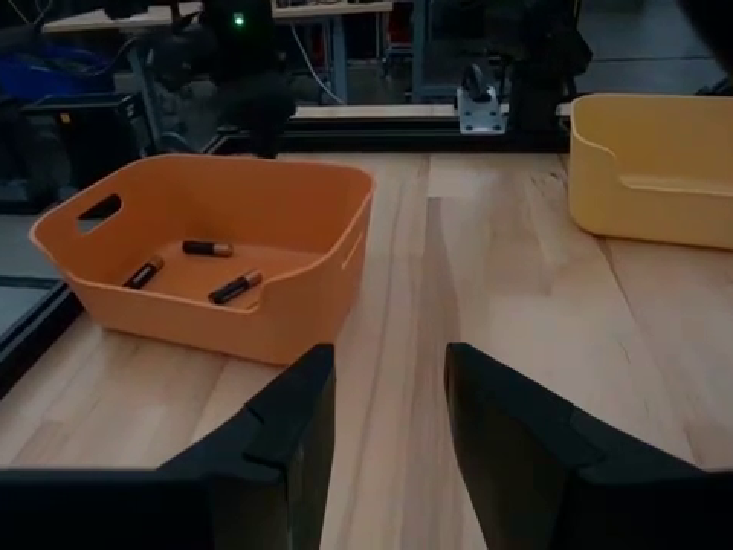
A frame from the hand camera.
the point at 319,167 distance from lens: 13.7 in
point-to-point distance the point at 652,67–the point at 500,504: 163.4 in
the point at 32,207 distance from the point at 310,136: 93.4 in
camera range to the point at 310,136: 23.4 in
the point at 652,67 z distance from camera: 136.2 in
